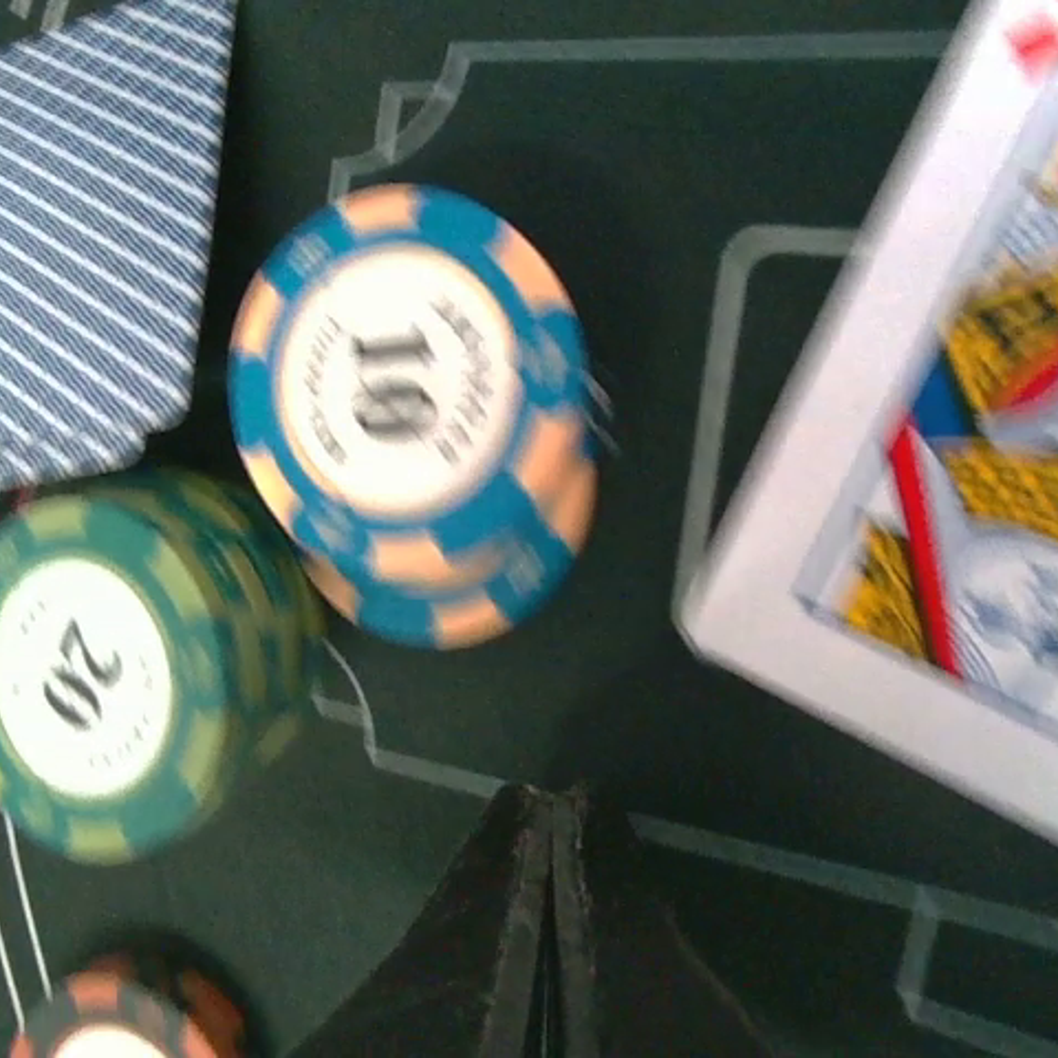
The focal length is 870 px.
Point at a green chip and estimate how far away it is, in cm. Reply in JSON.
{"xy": [91, 660], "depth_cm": 9.4}
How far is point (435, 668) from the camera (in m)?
0.104
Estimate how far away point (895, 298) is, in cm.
8.7
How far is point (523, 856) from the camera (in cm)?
8.0
